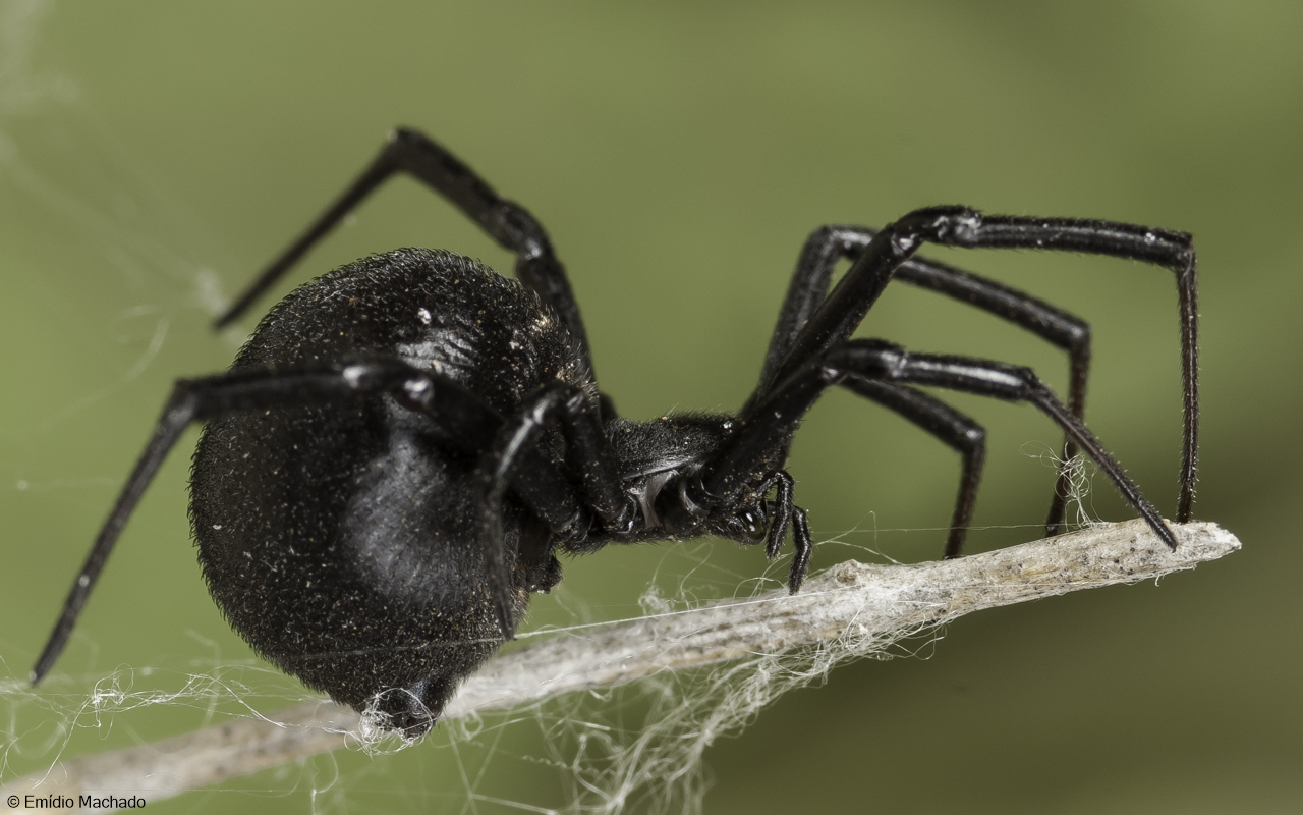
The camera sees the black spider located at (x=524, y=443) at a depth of 24 millimetres.
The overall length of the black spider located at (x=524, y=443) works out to 22 millimetres.
